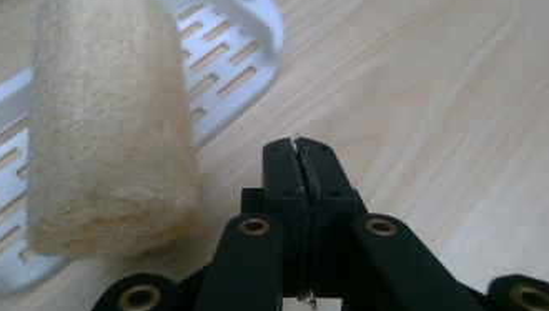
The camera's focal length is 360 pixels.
what is distance between the spot at (466, 145) and the white slotted tray at (233, 39)
No need to be exact. ~12 cm
Give me the range from the camera to the spot at (466, 145). No need to be exact. ~16 cm
the depth at the white slotted tray at (233, 39)? No need to be exact. ~17 cm
Please determine whether the spot at (378, 92) is closer to the camera than the spot at (89, 298). no
Measure how much further back the spot at (178, 9) is relative to the spot at (469, 270). No need to be exact. ~3 cm
How far back from the lens is the spot at (9, 270)? No need to be exact. ~12 cm
Work out how far the spot at (408, 5) is from the camera's viewpoint. No need to be exact. ~19 cm
